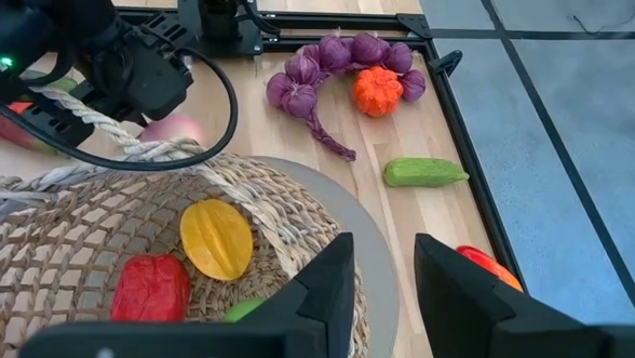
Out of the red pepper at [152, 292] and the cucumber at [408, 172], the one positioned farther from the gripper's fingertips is the cucumber.
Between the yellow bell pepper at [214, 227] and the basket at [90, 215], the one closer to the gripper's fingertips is the yellow bell pepper.
